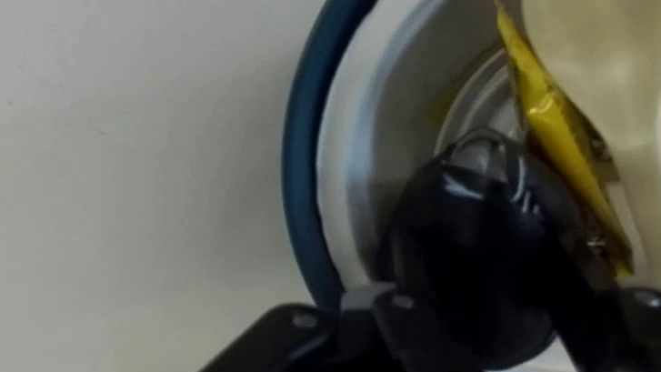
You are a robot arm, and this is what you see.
Looking at this photo, what's the depth of the yellow packet located at (x=550, y=115)?
17.5 cm.
Is the point at (x=525, y=182) at less than 23 cm from the camera? Yes or no?
Yes.
Give me the range from the camera to the pale spoon located at (x=604, y=9).
16.1 cm.
